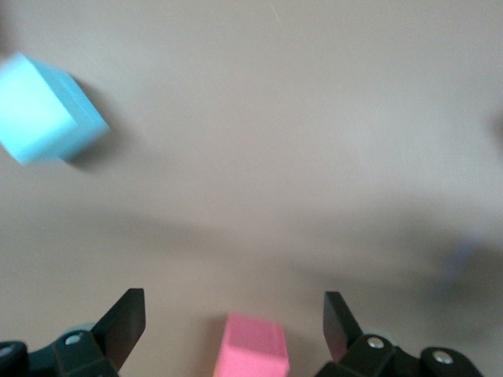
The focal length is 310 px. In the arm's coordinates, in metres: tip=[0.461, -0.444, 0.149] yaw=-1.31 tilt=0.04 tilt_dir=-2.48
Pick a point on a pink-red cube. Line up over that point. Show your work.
Pink-red cube: pixel (253, 358)
Where the gripper would land: (242, 233)
Error right in the image ~ 0.009 m
Error up in the image ~ -0.106 m
Image right, in the arm's axes = (cos(yaw), sin(yaw)) = (cos(-1.31), sin(-1.31)) = (0.258, -0.966)
Image up, in the arm's axes = (-sin(yaw), cos(yaw)) = (0.966, 0.258)
Move = error right * image right + error up * image up = 0.009 * (0.258, -0.966) + (-0.106) * (0.966, 0.258) = (-0.100, -0.036) m
Target = tip + move = (0.461, -0.444) + (-0.100, -0.036) = (0.361, -0.480) m
Length of the move = sqrt((-0.100)**2 + (-0.036)**2) = 0.106 m
Lined up before the move (within 0.02 m)? 0.106 >= 0.02, so no
